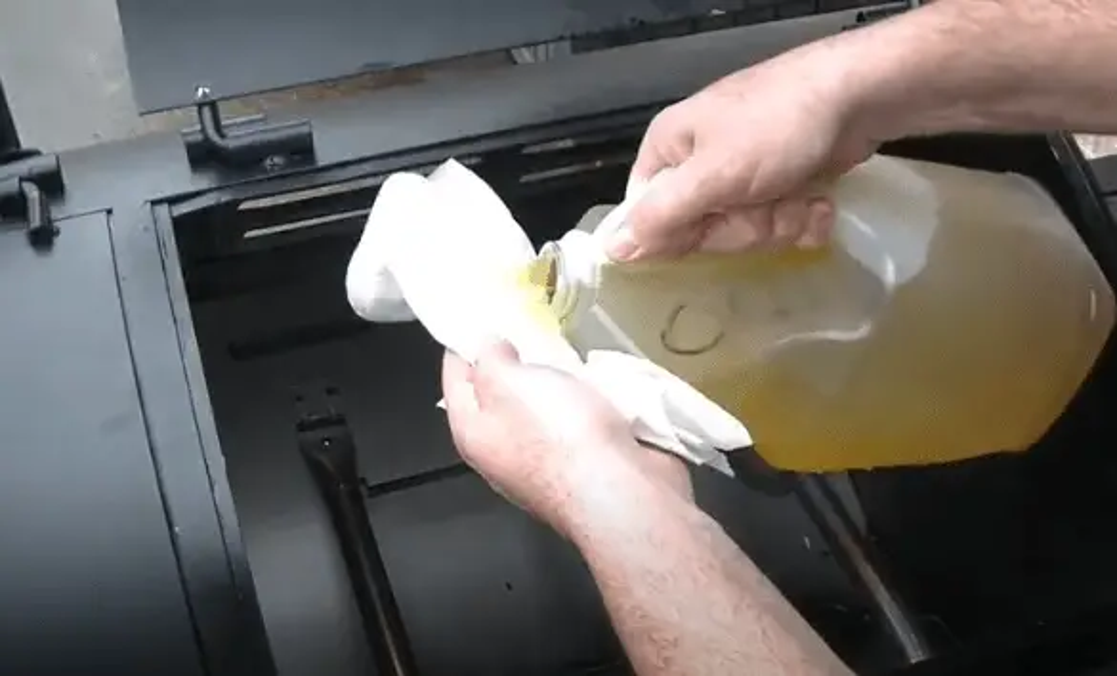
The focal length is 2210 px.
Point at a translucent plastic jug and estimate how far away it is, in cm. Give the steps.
Location: (865, 317)
Endpoints: (562, 323), (1112, 312)
Size in the image = √((1112 - 562)² + (323 - 312)²) = 550 px
True size ≈ 26.1 cm
Depth = focal length × true size / size in the image = 2210 × 26.1 / 550 = 104.9 cm
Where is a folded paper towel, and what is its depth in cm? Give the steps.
Location: (480, 302)
Endpoints: (369, 214), (739, 447)
Size in the image = √((739 - 369)² + (447 - 214)²) = 437 px
True size ≈ 18.9 cm
Depth = focal length × true size / size in the image = 2210 × 18.9 / 437 = 95.6 cm
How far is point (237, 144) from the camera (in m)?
0.970
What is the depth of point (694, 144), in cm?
94.5
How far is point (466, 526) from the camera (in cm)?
112.9
